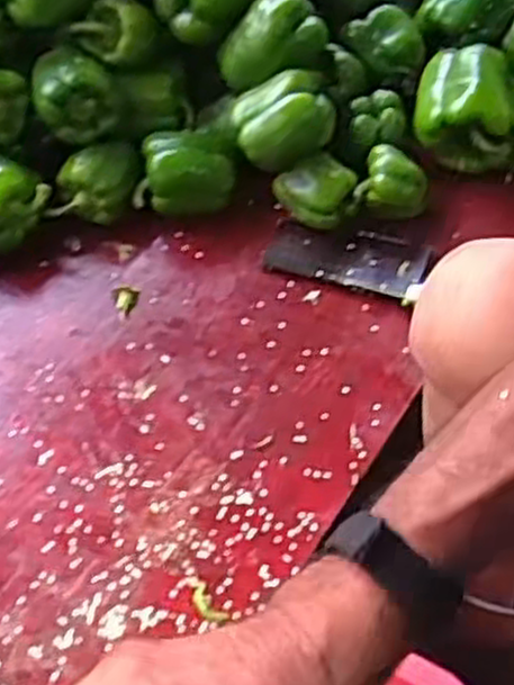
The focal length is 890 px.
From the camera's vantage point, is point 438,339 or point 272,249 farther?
point 272,249

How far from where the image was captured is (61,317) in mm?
720

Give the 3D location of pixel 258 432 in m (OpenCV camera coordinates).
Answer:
(0.001, 0.066, 0.658)

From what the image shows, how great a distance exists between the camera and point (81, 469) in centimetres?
64.8

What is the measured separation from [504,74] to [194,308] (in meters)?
0.350

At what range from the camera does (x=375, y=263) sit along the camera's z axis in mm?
732

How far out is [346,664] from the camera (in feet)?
1.159

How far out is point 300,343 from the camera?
704mm

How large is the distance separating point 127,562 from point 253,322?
0.709ft

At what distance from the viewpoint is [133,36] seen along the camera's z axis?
0.747m

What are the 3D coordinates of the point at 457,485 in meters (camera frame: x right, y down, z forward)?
(0.085, 0.061, 0.375)

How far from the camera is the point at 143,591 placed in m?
0.597

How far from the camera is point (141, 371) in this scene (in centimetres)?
69.1

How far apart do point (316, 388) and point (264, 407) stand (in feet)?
0.141

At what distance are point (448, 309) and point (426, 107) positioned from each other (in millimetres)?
362

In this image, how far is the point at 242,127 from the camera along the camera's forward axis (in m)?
0.721

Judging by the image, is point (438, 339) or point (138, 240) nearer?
point (438, 339)

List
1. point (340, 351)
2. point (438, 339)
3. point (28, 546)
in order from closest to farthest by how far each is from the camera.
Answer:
point (438, 339)
point (28, 546)
point (340, 351)

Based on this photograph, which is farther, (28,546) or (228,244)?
(228,244)

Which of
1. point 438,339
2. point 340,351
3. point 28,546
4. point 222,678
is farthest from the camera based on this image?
point 340,351

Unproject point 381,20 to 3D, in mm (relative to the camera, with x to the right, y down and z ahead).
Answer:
(116, -298, 814)

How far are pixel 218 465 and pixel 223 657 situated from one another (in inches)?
11.49

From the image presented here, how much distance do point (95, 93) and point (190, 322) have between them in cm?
20.2
